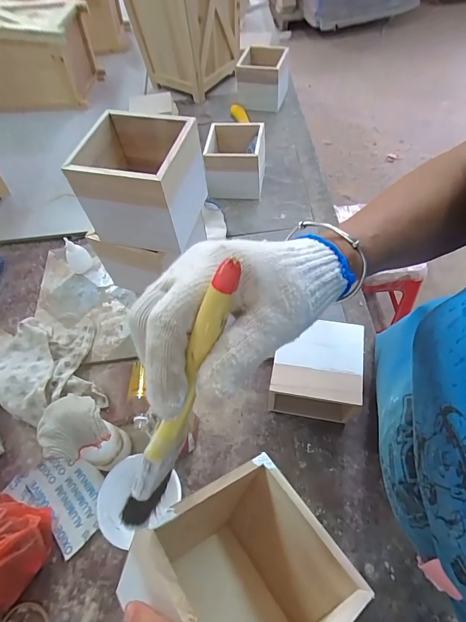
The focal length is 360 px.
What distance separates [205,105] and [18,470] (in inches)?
42.57

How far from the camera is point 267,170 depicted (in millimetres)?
903

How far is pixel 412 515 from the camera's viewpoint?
34.8cm

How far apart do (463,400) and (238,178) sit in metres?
0.691

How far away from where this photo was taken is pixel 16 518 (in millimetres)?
479

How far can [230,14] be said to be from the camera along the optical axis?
1.075m

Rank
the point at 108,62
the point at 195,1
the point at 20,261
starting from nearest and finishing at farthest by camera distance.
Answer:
1. the point at 20,261
2. the point at 195,1
3. the point at 108,62

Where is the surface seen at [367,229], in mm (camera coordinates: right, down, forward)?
(100, -61, 270)

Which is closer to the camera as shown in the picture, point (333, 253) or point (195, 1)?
point (333, 253)

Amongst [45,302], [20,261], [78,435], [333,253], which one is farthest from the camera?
[20,261]

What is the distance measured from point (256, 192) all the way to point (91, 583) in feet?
2.513

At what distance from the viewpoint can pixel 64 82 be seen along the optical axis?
1.071 meters

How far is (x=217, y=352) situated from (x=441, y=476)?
0.203 meters

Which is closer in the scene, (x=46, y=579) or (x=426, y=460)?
(x=426, y=460)

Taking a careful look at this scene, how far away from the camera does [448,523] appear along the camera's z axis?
0.829 ft

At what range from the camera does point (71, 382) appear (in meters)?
0.606

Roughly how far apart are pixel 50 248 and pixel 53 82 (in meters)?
0.595

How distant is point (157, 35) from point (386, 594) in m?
1.337

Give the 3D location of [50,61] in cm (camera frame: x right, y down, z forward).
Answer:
(-51.6, -70.4, 102.5)

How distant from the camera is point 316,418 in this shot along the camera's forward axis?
585 millimetres

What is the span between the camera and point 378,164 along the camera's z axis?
1.813m

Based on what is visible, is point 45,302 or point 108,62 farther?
point 108,62

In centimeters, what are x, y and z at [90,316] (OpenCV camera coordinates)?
(-27.9, 1.1, 71.2)
